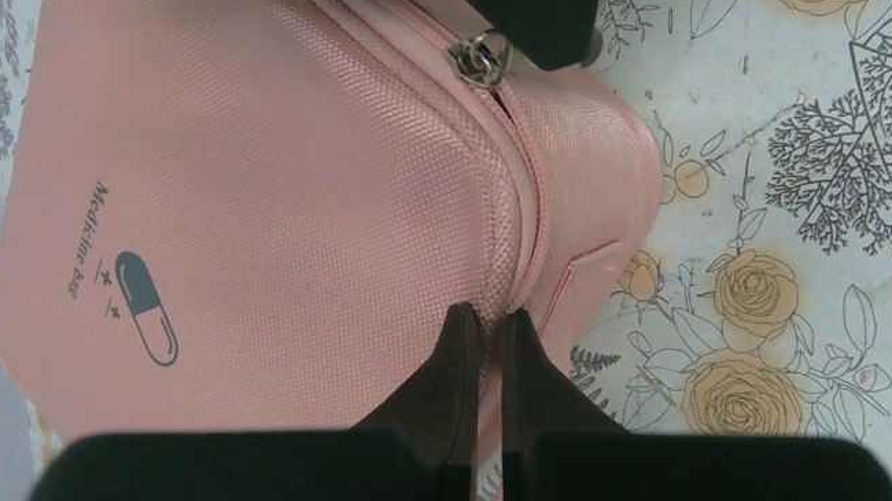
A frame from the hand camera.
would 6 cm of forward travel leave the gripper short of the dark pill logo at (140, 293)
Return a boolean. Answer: false
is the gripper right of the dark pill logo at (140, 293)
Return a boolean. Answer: true
